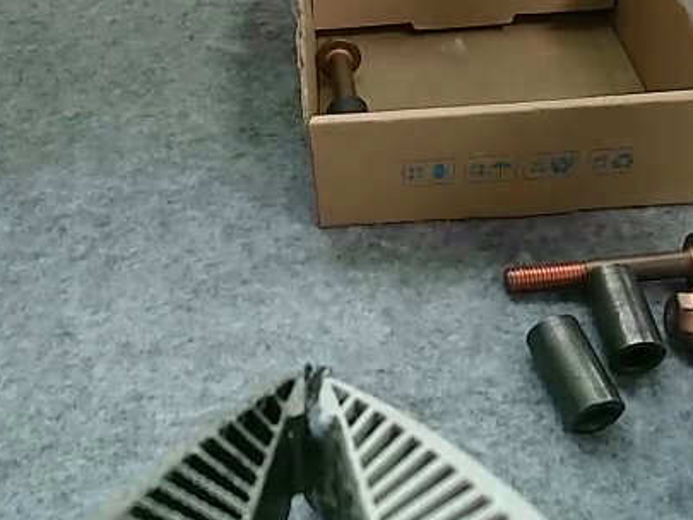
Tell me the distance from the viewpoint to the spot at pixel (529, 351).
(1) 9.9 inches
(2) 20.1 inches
(1) 9.9 inches
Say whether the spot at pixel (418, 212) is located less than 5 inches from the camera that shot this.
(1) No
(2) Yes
(1) No
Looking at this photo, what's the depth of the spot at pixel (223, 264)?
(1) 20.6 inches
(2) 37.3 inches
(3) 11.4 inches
(3) 11.4 inches
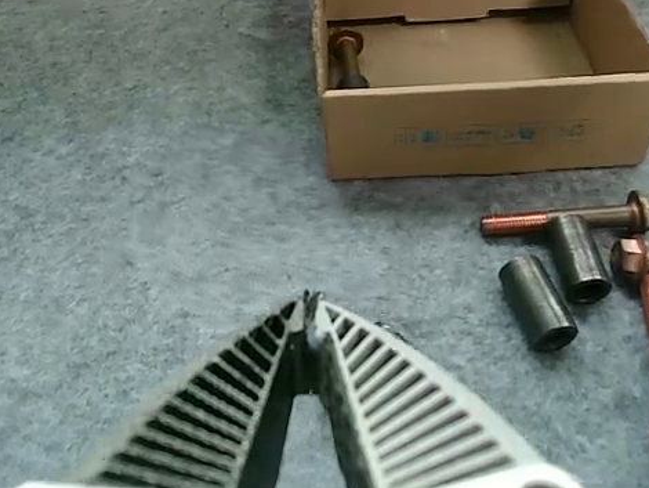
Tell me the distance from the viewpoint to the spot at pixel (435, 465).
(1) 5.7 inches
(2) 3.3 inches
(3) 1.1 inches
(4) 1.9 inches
(2) 3.3 inches
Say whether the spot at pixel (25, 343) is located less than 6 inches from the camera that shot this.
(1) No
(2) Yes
(1) No
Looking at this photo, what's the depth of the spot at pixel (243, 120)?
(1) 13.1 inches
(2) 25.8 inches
(1) 13.1 inches
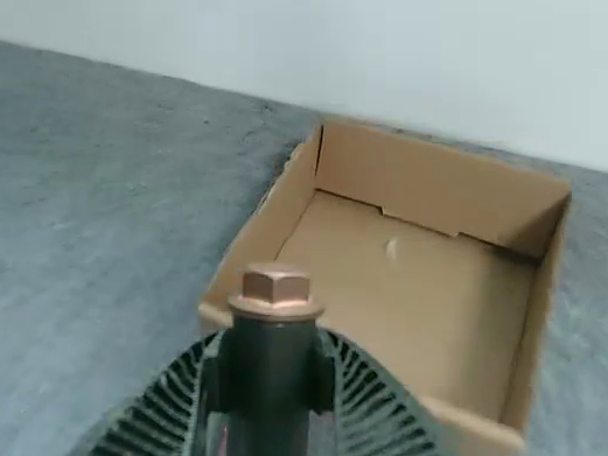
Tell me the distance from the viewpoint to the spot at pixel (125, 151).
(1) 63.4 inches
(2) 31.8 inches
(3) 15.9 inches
(3) 15.9 inches
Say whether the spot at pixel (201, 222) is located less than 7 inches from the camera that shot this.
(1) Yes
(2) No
(2) No
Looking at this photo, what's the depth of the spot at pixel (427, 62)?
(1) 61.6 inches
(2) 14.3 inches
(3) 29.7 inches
(2) 14.3 inches
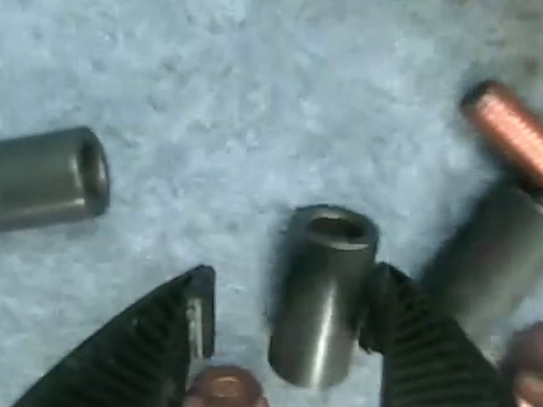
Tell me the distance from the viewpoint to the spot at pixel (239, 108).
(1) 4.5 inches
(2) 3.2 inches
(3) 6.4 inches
(1) 4.5 inches
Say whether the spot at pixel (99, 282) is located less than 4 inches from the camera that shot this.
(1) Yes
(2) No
(2) No
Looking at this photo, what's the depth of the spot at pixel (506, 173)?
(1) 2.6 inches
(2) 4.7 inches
(2) 4.7 inches
